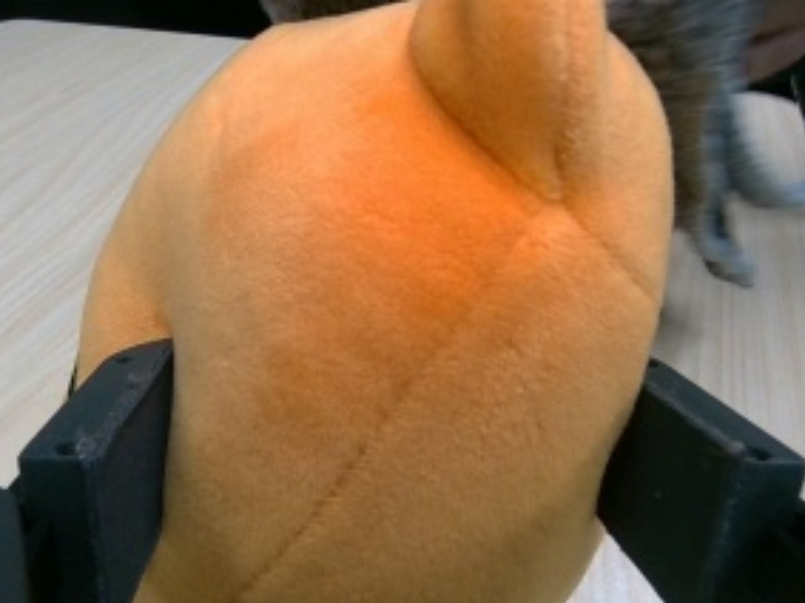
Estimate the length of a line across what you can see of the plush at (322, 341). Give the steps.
True span ≈ 7.9 cm
Edges: (81, 341), (649, 341)
Span in pixels = 649 - 81 = 568 px
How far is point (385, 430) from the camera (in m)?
0.069
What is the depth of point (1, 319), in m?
0.230
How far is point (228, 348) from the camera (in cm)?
7.3
